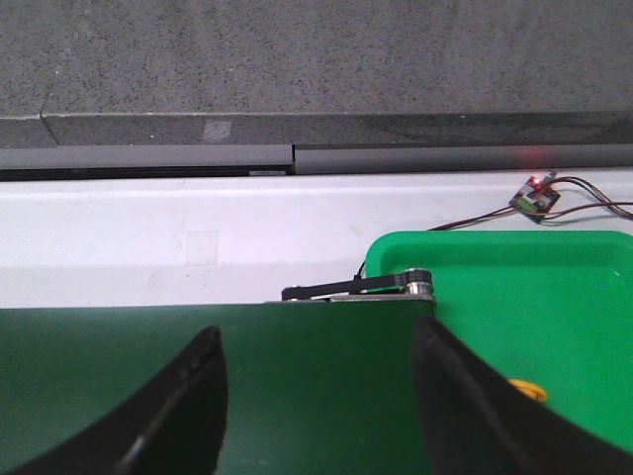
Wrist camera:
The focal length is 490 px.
Left/right offset of the green tray @ <539, 301> with respect to the end effector?
=> Right by 19.5 cm.
How far forward of the tool tip is the green tray @ <539, 301>, along the tool axis?
=> 28.7 cm.
